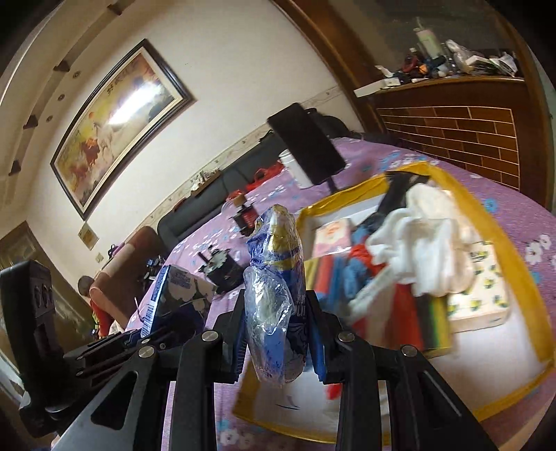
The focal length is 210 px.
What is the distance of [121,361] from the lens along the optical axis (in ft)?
0.316

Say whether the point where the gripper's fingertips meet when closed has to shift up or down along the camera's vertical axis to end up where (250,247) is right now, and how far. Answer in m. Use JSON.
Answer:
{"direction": "up", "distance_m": 0.033}

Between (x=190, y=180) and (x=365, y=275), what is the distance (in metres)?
1.939

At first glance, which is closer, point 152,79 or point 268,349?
point 268,349

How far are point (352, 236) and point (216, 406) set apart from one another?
0.262 m

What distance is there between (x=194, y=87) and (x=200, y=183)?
90.8cm

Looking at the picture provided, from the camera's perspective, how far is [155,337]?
0.443 feet

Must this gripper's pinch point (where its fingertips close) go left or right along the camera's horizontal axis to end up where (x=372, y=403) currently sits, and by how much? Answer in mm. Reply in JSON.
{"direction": "right", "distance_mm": 27}

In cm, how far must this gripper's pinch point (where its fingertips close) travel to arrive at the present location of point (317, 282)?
8.8

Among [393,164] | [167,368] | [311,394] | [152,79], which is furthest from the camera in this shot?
[152,79]

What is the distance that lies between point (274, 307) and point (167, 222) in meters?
1.968

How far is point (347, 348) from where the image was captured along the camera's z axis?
7.0 cm

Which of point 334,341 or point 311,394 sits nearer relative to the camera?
point 334,341

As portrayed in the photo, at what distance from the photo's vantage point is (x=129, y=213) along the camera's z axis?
1.887 m

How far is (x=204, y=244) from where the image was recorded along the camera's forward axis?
68.6 centimetres

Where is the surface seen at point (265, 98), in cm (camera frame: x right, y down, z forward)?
(-7.7, -122.7, 156.2)

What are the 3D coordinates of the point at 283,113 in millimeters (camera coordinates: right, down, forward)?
(18, -242, 357)

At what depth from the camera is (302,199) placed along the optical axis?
49.4cm

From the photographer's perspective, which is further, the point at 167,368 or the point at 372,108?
the point at 372,108

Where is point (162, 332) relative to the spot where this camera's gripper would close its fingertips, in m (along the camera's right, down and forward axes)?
(-0.090, 0.037, 0.013)

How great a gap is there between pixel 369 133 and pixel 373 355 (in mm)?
1594

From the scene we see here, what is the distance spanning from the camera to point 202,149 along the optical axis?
171.3 cm

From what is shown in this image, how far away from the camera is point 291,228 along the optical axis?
0.337ft

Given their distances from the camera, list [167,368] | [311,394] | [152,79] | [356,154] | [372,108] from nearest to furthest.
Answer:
[167,368], [311,394], [356,154], [372,108], [152,79]

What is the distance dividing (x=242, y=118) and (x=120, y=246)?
155.3cm

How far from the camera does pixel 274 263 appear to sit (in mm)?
93

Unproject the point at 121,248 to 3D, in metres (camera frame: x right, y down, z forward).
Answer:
(-1.338, 0.079, 1.516)
